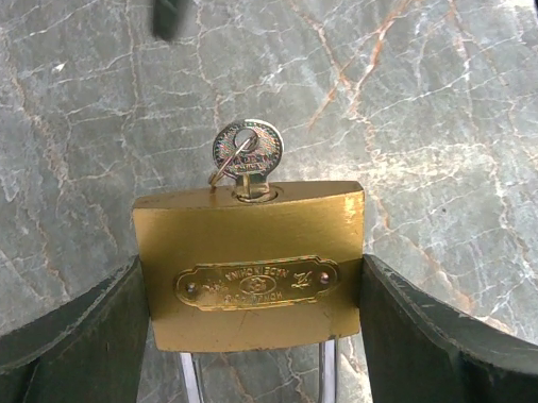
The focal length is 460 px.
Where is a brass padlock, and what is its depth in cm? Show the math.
Pixel: (252, 245)
Opposite edges: (242, 122), (258, 349)
Apparent size = sqrt((258 - 242)^2 + (349 - 122)^2) = 228 px
Physical size: about 7.0 cm
Depth = focal length * physical size / apparent size = 460 * 7.0 / 228 = 14.1 cm
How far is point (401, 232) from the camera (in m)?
0.20
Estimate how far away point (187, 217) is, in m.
0.13
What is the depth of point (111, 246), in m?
0.19
